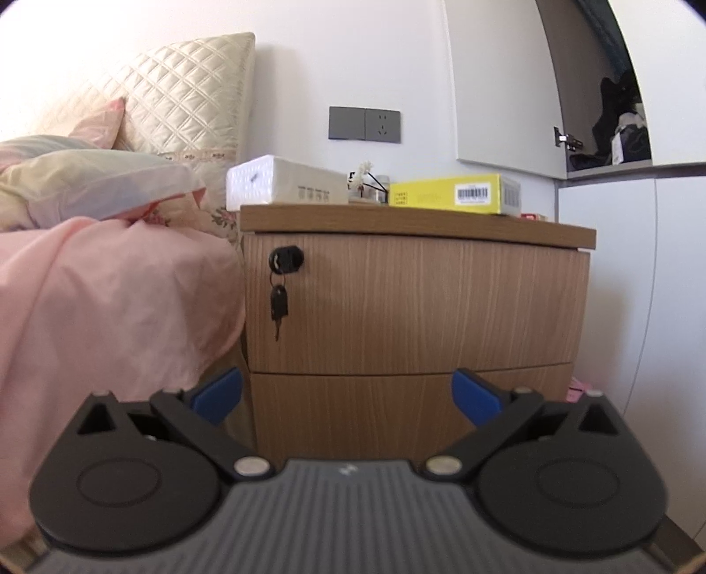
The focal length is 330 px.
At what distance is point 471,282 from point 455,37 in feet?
2.515

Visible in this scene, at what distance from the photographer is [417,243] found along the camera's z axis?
0.305m

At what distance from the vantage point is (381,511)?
47mm

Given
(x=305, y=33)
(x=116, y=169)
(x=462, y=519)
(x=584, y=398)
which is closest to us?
(x=462, y=519)

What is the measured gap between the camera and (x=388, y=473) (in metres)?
0.058

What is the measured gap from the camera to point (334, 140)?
0.700 meters

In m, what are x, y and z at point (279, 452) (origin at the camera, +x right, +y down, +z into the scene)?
(-0.081, 0.184, 0.341)

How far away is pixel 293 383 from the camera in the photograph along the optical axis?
1.072ft

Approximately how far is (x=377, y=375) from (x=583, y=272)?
0.897 ft

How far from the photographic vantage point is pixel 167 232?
0.367 m

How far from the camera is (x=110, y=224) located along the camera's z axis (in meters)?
0.261

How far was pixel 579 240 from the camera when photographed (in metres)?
0.304

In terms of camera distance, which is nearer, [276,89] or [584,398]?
[584,398]

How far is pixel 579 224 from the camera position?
672mm

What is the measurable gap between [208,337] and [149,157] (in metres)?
0.262

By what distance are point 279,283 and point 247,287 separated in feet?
0.107

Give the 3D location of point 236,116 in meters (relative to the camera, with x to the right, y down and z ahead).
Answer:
(-0.236, -0.368, 0.580)

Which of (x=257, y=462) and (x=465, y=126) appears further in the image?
(x=465, y=126)

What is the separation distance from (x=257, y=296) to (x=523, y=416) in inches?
10.74

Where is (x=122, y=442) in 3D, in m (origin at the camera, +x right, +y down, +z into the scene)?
(-0.053, 0.035, 0.057)

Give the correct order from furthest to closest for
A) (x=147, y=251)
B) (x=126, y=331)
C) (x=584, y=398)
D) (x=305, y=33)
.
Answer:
(x=305, y=33) > (x=147, y=251) > (x=126, y=331) > (x=584, y=398)

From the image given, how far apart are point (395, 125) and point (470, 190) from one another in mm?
494
